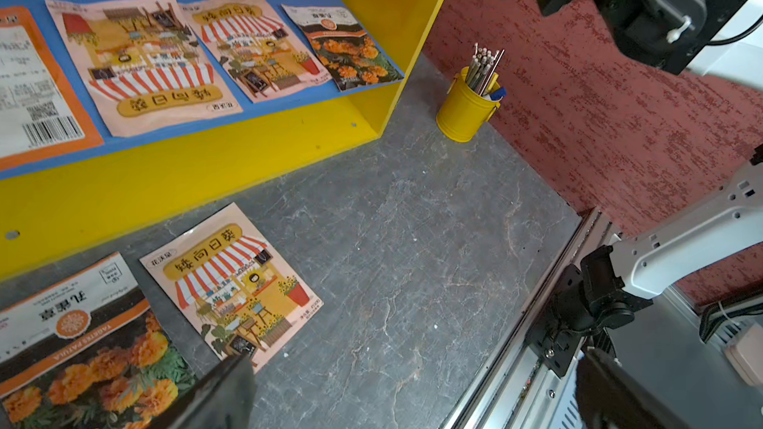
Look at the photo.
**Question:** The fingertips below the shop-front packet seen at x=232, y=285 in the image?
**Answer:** yes

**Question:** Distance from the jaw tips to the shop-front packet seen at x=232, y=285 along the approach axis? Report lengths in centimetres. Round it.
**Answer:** 24 centimetres

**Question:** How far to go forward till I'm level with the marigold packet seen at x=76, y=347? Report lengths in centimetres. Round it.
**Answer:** 15 centimetres

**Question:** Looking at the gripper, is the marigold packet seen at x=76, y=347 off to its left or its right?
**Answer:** left

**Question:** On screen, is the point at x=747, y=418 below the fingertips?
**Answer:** yes

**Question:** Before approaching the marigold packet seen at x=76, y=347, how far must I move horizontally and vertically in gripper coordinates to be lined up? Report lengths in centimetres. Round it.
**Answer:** 31 centimetres left, then 19 centimetres down

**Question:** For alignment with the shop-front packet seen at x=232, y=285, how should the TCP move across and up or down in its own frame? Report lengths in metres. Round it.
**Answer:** 0.21 metres left, then 0.20 metres down

